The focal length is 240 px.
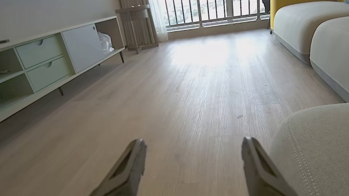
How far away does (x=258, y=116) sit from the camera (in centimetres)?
112.7

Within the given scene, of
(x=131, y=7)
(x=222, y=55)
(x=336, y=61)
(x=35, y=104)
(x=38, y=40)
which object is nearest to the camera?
(x=336, y=61)

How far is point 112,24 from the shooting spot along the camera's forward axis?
8.101ft

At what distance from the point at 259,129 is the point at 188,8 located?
281.8cm

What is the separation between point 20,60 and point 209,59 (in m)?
1.437

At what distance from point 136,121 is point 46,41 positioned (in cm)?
81.7

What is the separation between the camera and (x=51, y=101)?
1843 millimetres

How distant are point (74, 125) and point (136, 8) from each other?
196.6 centimetres

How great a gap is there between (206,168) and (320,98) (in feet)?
2.433

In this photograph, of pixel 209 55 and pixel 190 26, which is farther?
pixel 190 26

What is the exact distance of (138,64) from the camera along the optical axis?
8.086 ft

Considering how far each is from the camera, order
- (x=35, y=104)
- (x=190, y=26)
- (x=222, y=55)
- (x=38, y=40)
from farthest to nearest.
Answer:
(x=190, y=26), (x=222, y=55), (x=35, y=104), (x=38, y=40)

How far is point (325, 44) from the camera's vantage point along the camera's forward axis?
3.915ft

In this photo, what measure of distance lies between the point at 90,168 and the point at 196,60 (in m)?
1.515

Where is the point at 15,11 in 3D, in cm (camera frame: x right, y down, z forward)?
(-114.4, -62.1, 180.3)

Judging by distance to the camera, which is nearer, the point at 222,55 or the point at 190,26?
the point at 222,55

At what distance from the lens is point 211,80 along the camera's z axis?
168.2 centimetres

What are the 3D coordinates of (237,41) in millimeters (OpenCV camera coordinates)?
(703, -628, 2640)

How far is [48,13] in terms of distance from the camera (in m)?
2.100

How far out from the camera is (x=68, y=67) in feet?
5.698

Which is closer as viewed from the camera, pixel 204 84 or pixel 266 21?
pixel 204 84

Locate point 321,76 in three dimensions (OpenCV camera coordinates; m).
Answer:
(0.826, -0.123, 1.293)

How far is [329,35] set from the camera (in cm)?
115.0
